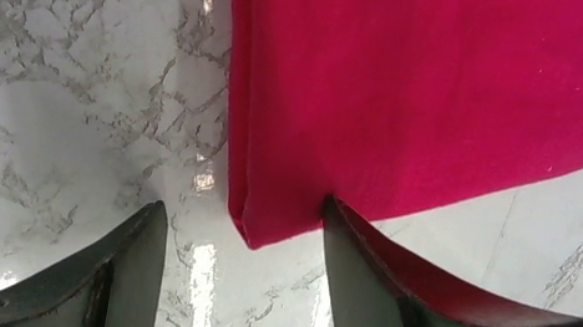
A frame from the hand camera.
how far ahead of the gripper tips is the cloth at column 435, row 16 along its axis
(in mm) Return JSON.

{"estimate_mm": 40}

What side-to-side motion aligns the claw with the cloth at column 435, row 16, in mm? Return JSON. Positive means right.

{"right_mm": 56}

